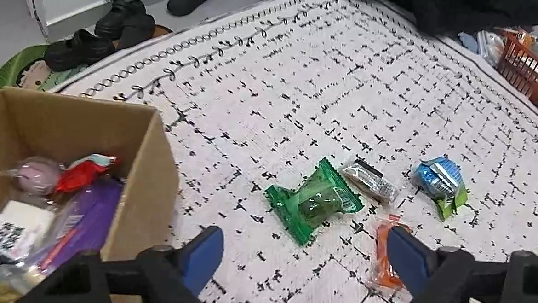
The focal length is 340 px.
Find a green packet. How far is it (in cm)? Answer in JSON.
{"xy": [314, 200], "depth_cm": 25.8}
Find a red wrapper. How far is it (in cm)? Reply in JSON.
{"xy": [83, 171], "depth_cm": 21.1}
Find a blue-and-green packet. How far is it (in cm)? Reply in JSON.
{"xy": [440, 178], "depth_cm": 30.2}
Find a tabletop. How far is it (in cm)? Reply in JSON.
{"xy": [355, 83], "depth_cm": 40.0}
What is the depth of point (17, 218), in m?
0.179
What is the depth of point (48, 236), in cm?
17.6
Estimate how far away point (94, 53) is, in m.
0.918
